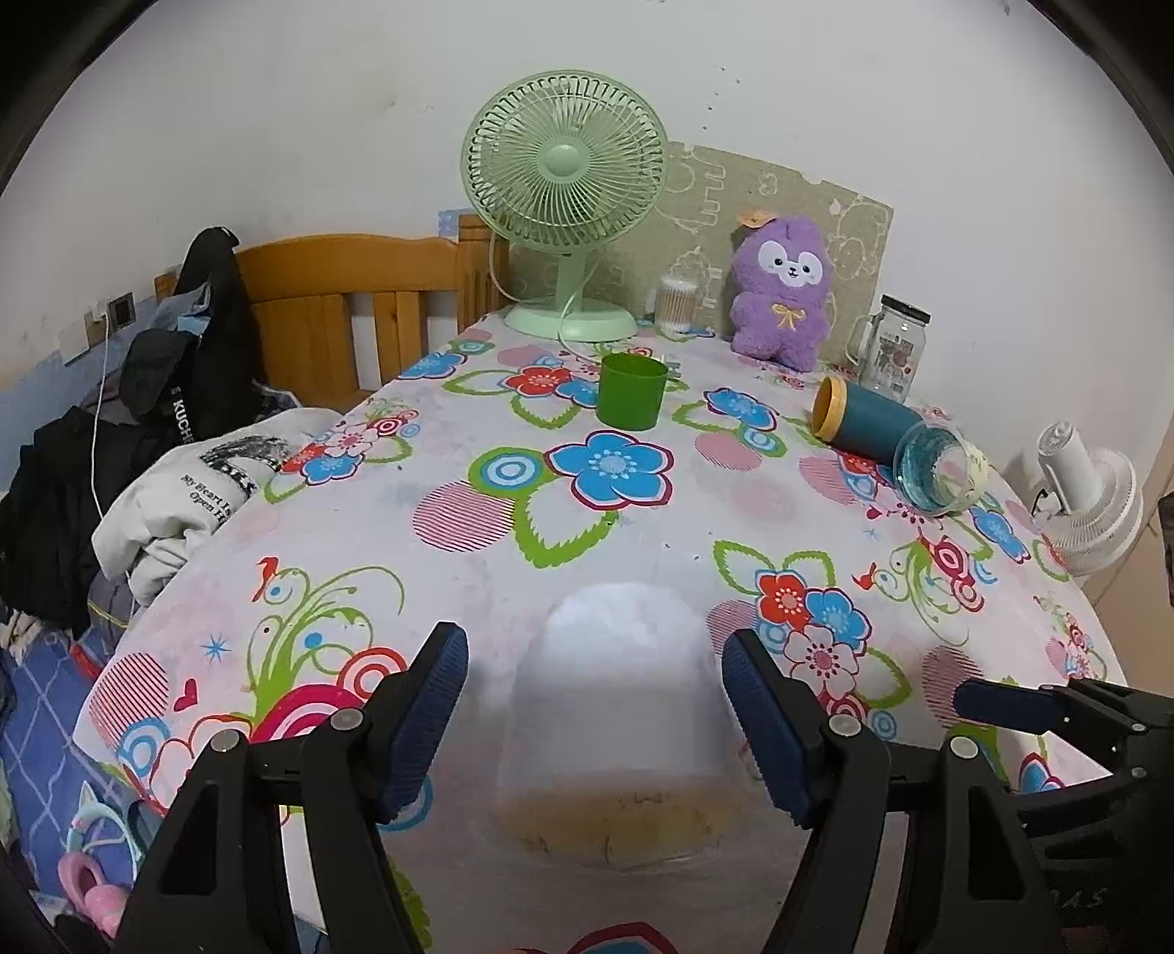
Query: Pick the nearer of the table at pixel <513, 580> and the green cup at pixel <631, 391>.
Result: table
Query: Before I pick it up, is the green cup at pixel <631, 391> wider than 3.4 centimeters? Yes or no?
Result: yes
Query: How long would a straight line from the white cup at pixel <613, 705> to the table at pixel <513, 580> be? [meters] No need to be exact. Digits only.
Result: 0.12
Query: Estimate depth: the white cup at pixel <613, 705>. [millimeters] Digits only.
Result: 100
